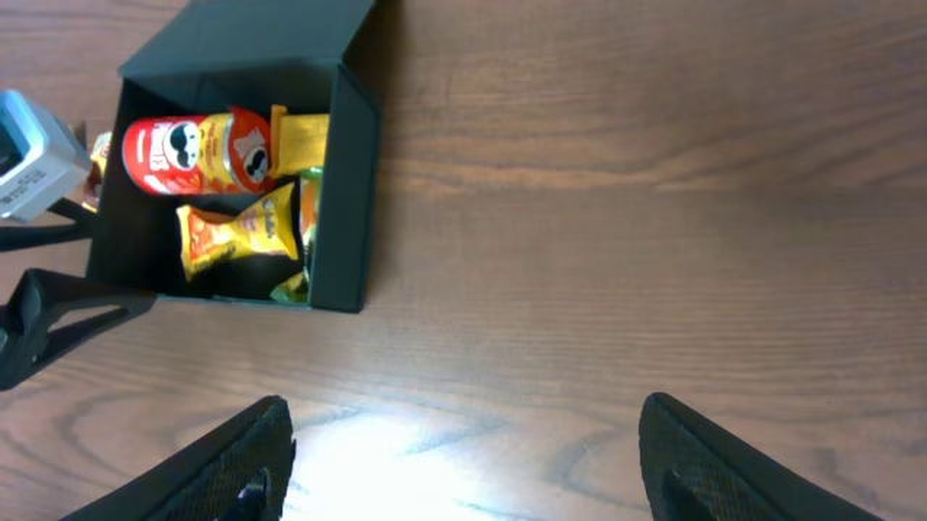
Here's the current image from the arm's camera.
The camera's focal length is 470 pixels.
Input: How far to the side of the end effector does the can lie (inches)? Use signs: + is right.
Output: -8
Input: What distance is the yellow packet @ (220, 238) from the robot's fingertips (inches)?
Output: 14
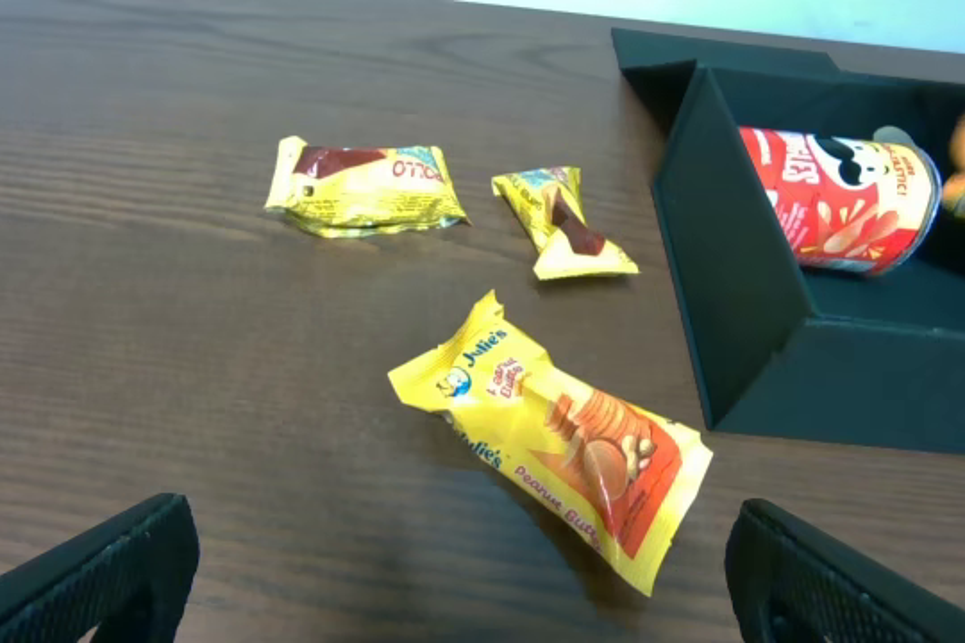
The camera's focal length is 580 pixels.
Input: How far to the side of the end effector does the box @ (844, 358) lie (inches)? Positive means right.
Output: 5
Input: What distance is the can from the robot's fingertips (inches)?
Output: 11
